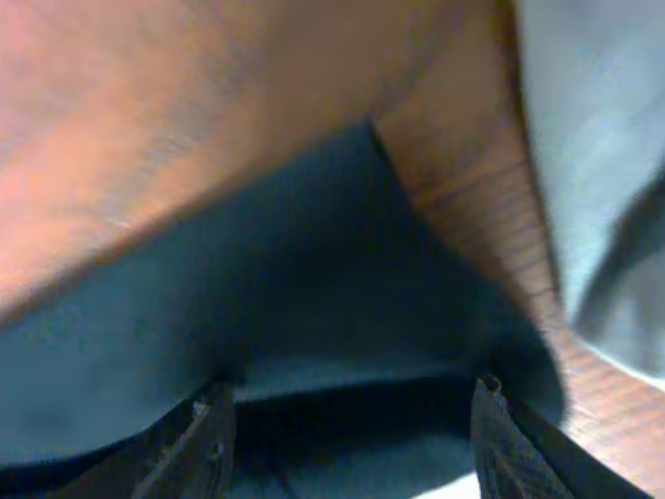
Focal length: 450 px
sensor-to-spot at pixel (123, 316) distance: 11.9 cm.
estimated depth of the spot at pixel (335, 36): 9.8 cm.
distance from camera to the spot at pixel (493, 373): 10.8 cm.
